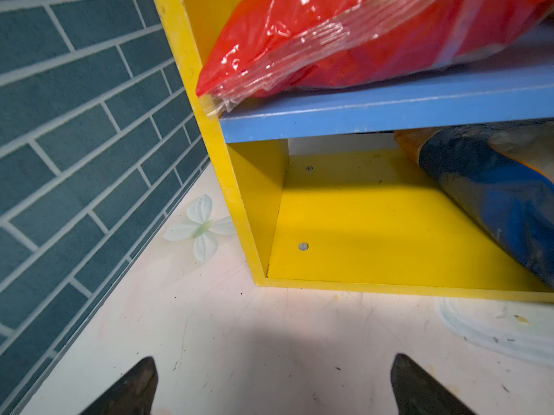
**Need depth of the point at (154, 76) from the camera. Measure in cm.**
The point at (154, 76) appears at a camera distance of 37.3cm.

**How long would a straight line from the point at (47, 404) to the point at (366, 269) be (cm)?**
distance from the point at (47, 404) to the point at (366, 269) is roughly 27.7cm

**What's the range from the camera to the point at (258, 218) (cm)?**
The z-distance from the camera to the point at (258, 218) is 19.0cm.

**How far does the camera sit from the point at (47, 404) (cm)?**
The point at (47, 404) has a depth from the camera of 17.0cm.

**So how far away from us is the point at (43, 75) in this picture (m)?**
In camera coordinates, the point at (43, 75) has a depth of 0.239m.

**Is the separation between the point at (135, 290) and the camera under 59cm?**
Yes

